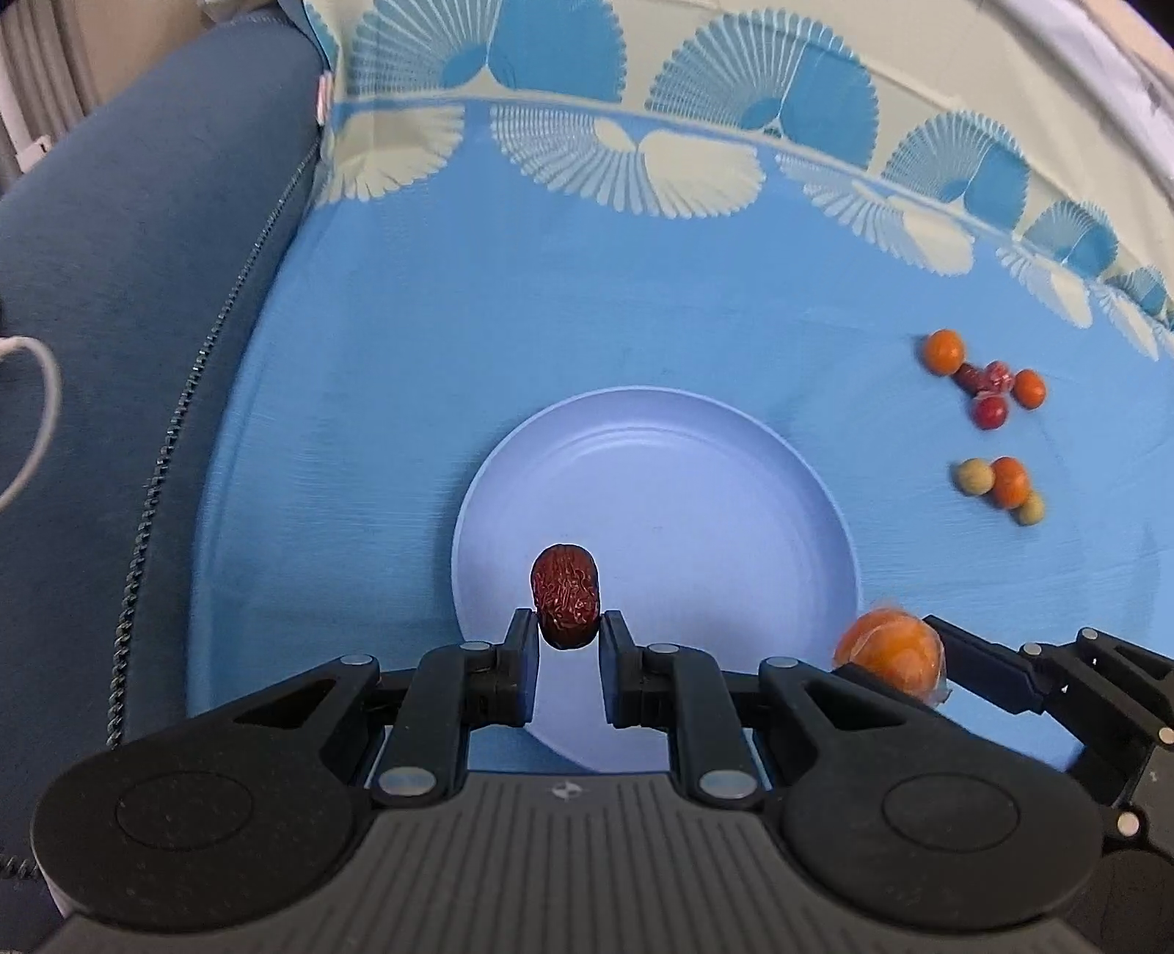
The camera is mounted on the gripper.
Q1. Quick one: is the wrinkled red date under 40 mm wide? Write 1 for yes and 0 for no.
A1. 1

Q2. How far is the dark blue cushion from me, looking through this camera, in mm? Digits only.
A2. 174

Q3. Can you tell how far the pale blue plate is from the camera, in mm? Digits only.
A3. 279

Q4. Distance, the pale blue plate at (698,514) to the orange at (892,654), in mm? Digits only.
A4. 143

